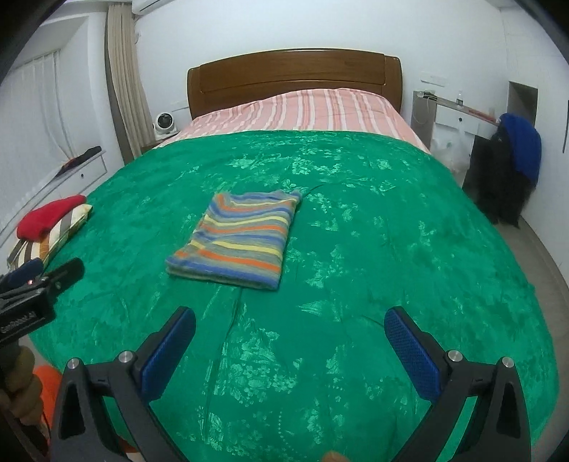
Tell me the distance from the viewpoint to the surface at <253, 126>.
(A) 577.6 centimeters
(B) 124.2 centimeters
(C) 267.8 centimeters
(D) 1245.4 centimeters
B
Quick sanity check: the surface at <372, 86> more than 60 centimeters out from the camera?
(A) No
(B) Yes
B
From the viewpoint of this shot, is the surface at <233, 82> under 60 centimeters away?
(A) No
(B) Yes
A
For my depth test, please say which of the surface at <216, 407> and the surface at <234, 186> is the farther object.
(A) the surface at <216, 407>
(B) the surface at <234, 186>
B
